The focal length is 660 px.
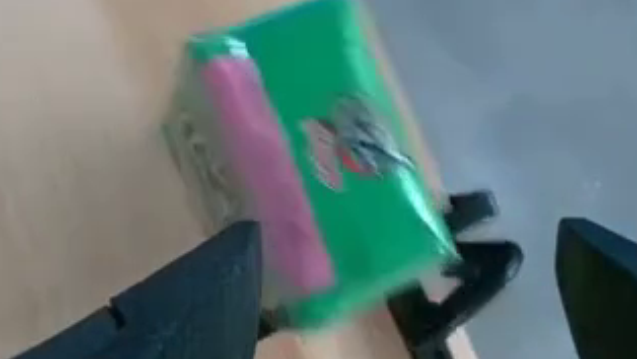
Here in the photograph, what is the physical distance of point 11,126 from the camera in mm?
242

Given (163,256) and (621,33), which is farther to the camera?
(621,33)

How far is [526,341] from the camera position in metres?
1.452

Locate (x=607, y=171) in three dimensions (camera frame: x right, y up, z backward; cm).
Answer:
(70.5, 2.0, -156.5)

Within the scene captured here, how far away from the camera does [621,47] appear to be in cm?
162.2

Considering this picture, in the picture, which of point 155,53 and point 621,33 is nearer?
point 155,53

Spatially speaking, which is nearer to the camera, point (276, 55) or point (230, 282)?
point (230, 282)

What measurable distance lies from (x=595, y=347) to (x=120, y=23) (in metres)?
0.218

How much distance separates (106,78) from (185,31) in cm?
3.6

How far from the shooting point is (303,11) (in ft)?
0.488

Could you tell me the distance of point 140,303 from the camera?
0.254ft

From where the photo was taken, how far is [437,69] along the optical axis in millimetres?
1454

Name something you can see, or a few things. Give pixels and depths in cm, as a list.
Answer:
- green box (301, 163): 14.4 cm

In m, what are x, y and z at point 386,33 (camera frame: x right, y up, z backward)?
(0.151, 0.322, -1.425)

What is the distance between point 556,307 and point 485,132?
0.426 metres

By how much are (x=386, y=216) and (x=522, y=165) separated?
55.98 inches

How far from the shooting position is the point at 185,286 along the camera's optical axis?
0.082m

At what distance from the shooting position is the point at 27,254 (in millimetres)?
239
